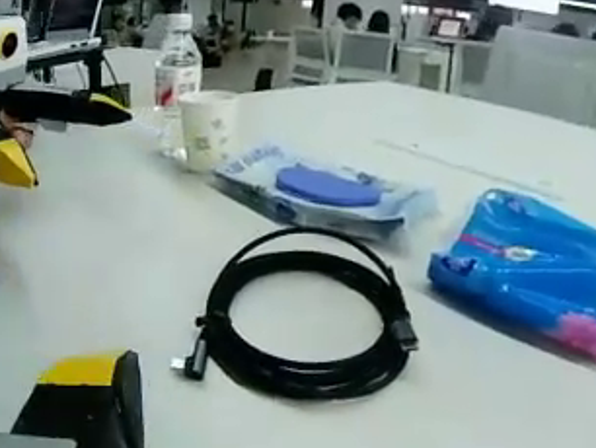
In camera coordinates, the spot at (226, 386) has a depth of 7.8 in.
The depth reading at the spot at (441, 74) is 132.3 in.
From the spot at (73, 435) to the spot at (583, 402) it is 8.9 in.
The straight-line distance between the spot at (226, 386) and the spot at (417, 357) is 4.1 in.
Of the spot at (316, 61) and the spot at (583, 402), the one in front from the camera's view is the spot at (583, 402).
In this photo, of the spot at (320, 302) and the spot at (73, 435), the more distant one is the spot at (320, 302).
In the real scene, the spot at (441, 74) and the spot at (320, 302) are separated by 142.3 in, point to point.
